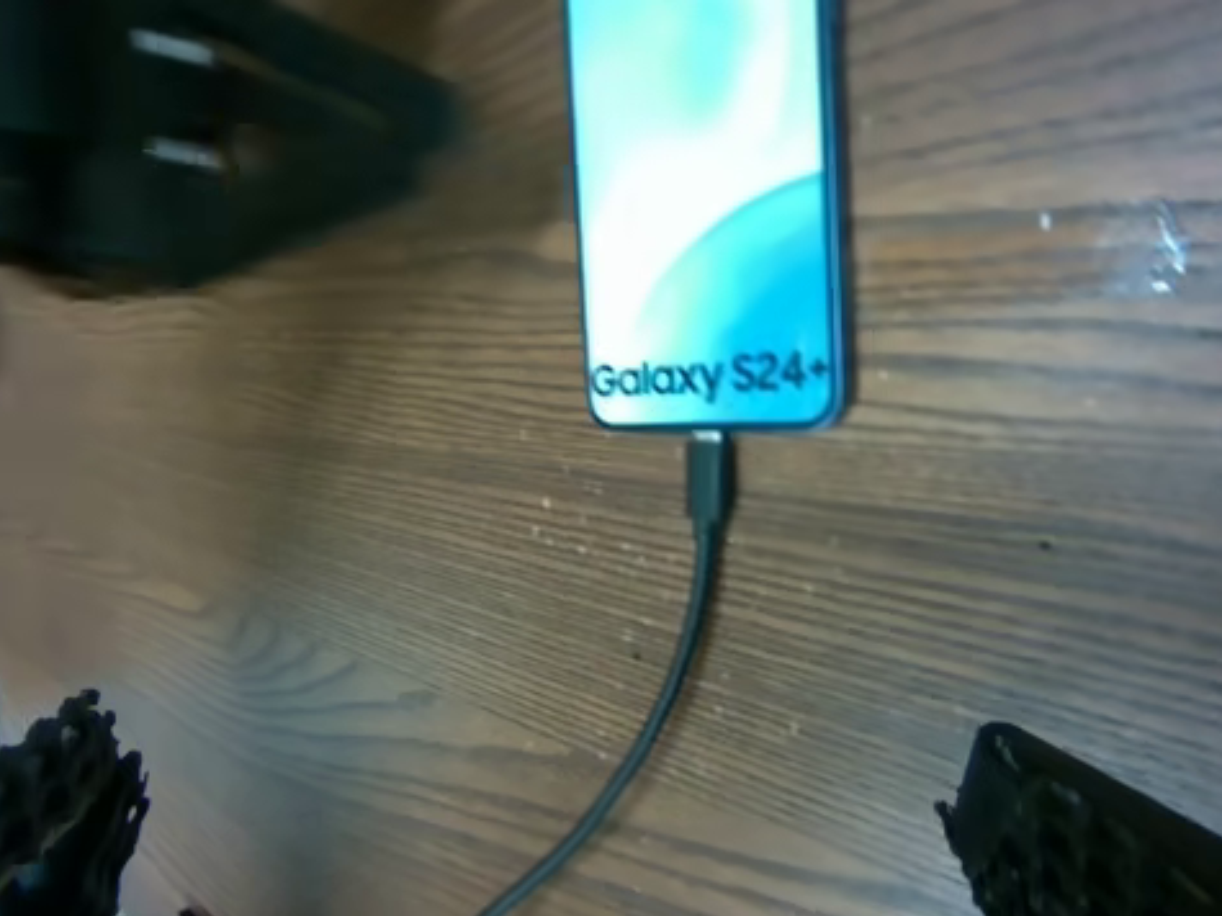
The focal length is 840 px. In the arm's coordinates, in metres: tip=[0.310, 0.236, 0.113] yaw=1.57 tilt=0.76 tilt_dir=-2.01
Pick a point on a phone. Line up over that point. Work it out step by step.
Phone: pixel (711, 209)
Where the gripper would land: (919, 561)
Error right in the picture ≈ -0.052 m
Error up in the picture ≈ 0.081 m
Picture right, in the arm's axes = (cos(yaw), sin(yaw)) = (cos(1.57), sin(1.57)) = (0.001, 1.000)
Picture up, in the arm's axes = (-sin(yaw), cos(yaw)) = (-1.000, 0.001)
Move = error right · picture right + error up · picture up = -0.052 · (0.001, 1.000) + 0.081 · (-1.000, 0.001) = (-0.081, -0.052) m
Target = tip + move = (0.310, 0.236) + (-0.081, -0.052) = (0.229, 0.184) m
Distance to move = √((-0.081)² + (-0.052)²) = 0.096 m
Lined up before the move (within 0.02 m)? 0.096 ≥ 0.02, so no
